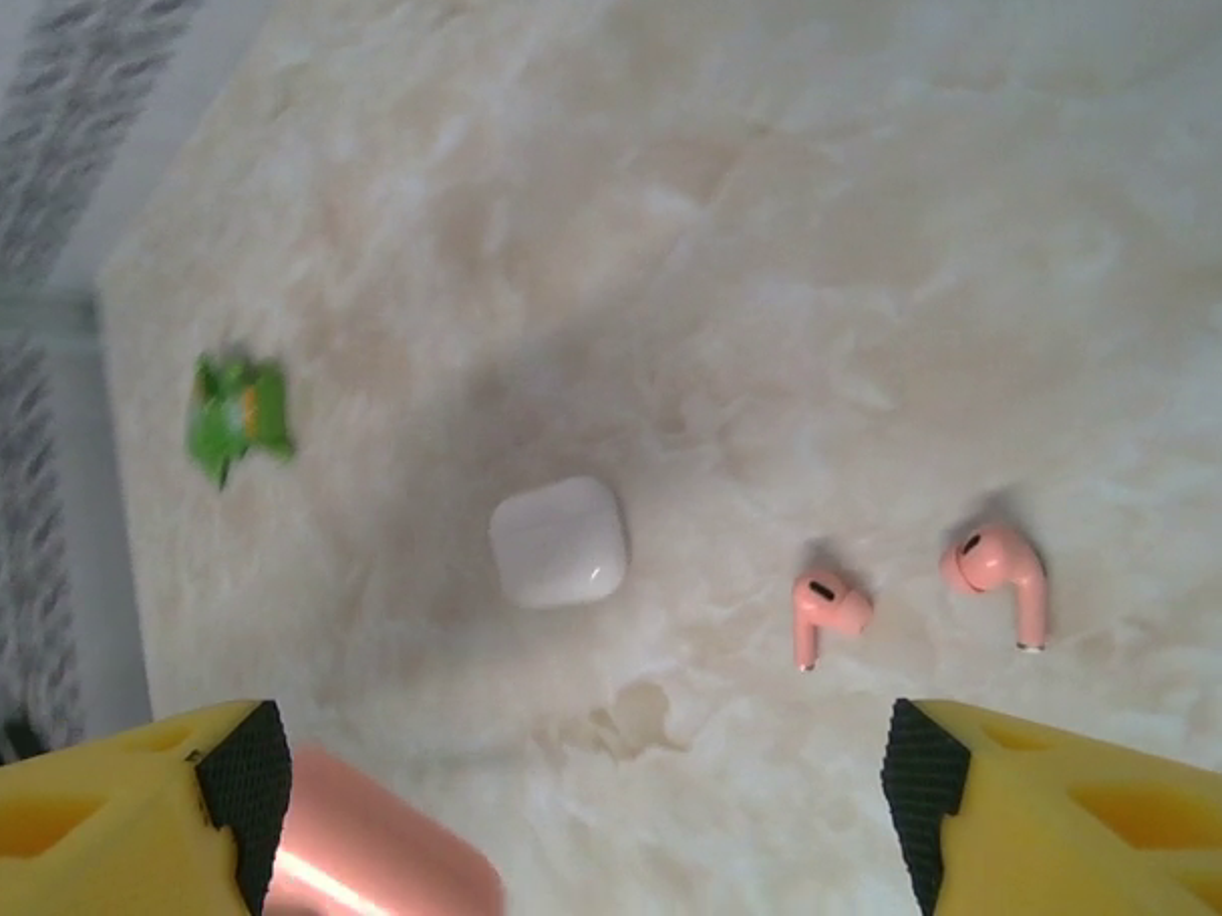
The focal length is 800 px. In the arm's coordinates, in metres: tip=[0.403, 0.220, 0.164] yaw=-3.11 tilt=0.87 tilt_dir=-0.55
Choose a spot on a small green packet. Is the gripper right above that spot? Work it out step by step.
Small green packet: at (236, 401)
Spot straight below the gripper: (984, 575)
Gap right in the picture ≈ -0.413 m
Gap up in the picture ≈ 0.053 m
Picture right, in the arm's axes = (cos(yaw), sin(yaw)) = (cos(-3.11), sin(-3.11)) = (-1.000, -0.032)
Picture up, in the arm's axes = (-sin(yaw), cos(yaw)) = (0.032, -1.000)
Move = gap right · picture right + gap up · picture up = -0.413 · (-1.000, -0.032) + 0.053 · (0.032, -1.000) = (0.415, -0.040) m
Goal = tip + move = (0.403, 0.220) + (0.415, -0.040) = (0.818, 0.180) m
Distance to move = √(0.415² + (-0.040)²) = 0.417 m
Lined up (within 0.02 m)? 0.417 ≥ 0.02, so no
